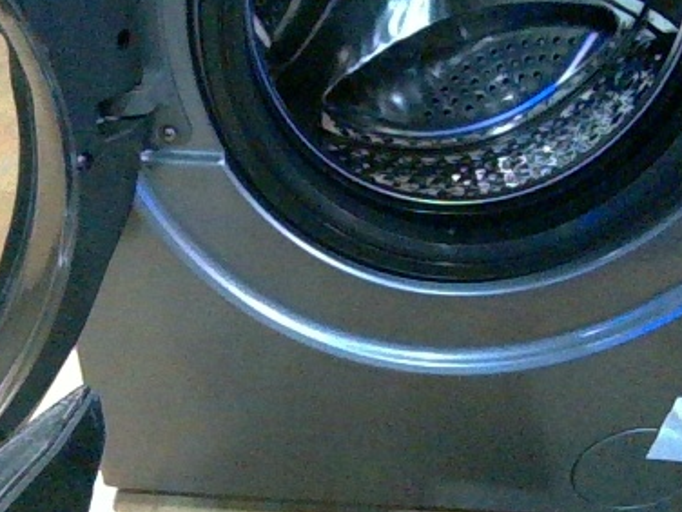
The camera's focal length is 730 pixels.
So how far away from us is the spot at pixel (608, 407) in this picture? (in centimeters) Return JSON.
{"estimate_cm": 62}
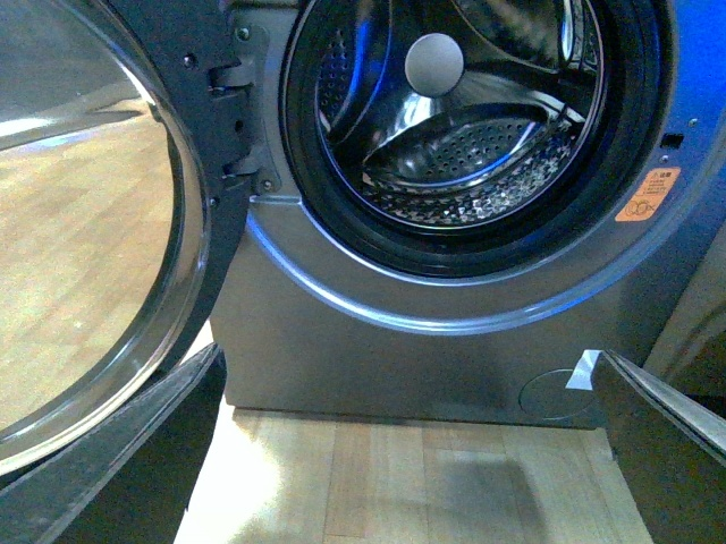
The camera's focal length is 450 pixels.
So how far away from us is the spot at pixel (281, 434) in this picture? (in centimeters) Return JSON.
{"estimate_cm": 72}
